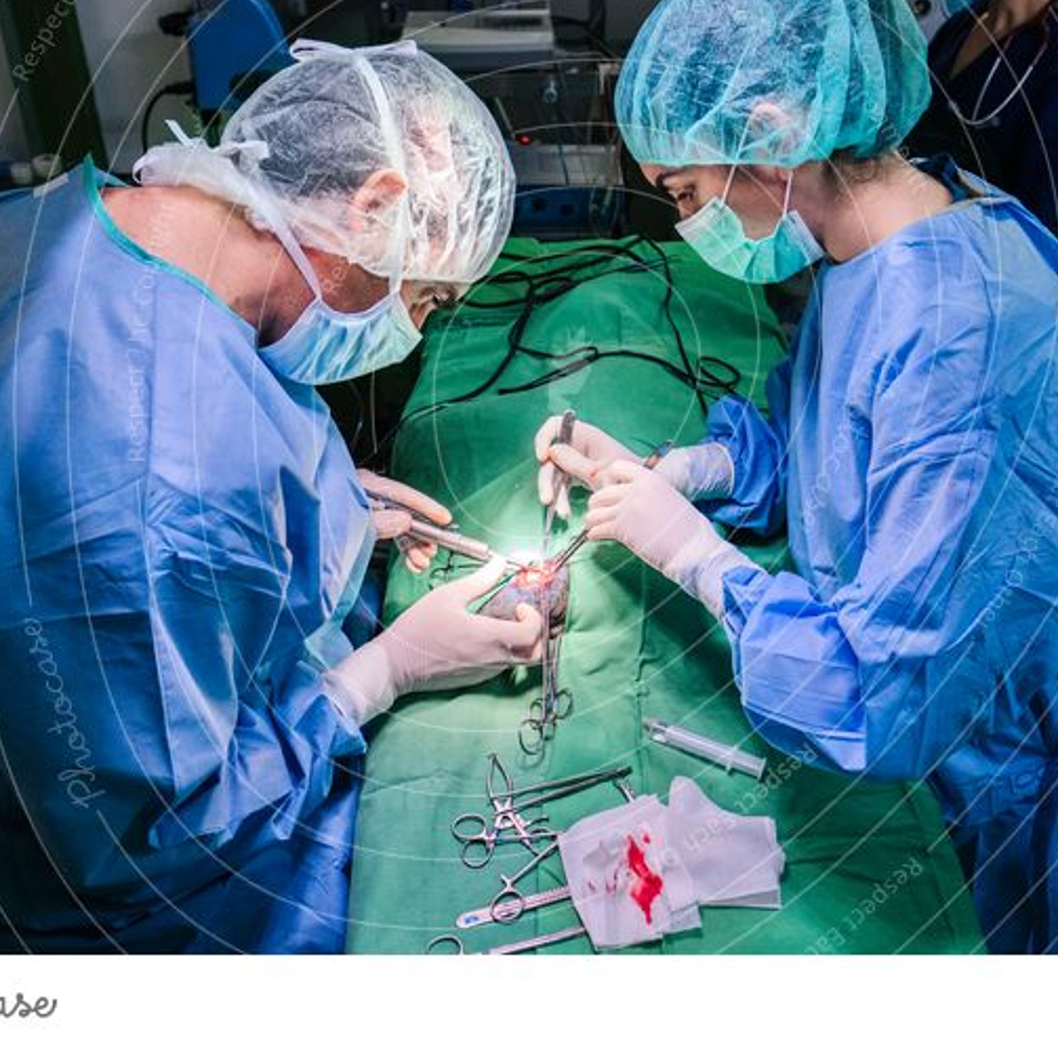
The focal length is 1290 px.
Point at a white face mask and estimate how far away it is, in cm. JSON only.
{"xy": [339, 335], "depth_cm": 116.6}
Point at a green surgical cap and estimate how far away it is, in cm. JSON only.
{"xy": [775, 62], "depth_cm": 112.6}
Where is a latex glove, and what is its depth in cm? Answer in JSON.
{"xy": [436, 648], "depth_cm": 123.9}
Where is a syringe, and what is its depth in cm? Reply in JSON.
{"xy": [703, 747], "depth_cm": 120.7}
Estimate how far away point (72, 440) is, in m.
0.990
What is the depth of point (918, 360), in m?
1.112
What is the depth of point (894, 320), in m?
1.145
